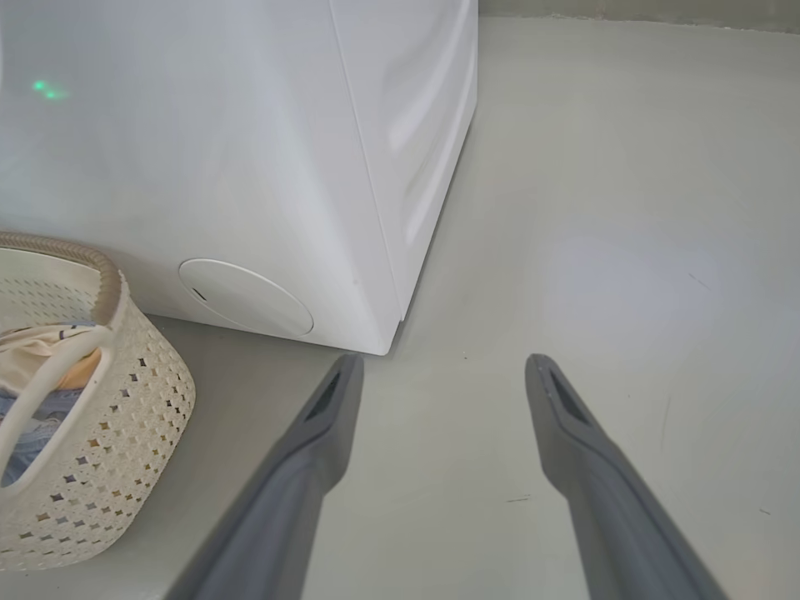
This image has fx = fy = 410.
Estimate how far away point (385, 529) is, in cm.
29.3
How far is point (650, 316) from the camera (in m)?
0.376
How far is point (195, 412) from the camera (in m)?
0.357
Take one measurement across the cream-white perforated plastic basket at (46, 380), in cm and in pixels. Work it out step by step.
Real size ≈ 23.0 cm
Edge pixels: (46, 238), (46, 567)
Size in pixels = 567 - 238 = 329 px
